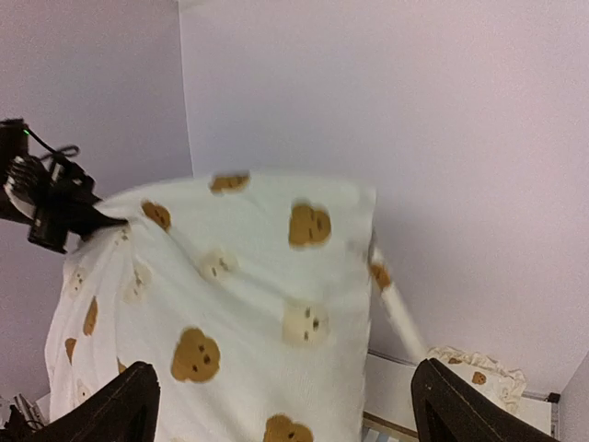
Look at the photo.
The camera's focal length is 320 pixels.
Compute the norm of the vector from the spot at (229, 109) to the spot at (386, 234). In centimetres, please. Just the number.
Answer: 51.3
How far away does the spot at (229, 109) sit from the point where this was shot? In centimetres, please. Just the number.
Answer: 80.2
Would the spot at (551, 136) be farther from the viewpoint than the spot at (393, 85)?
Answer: no
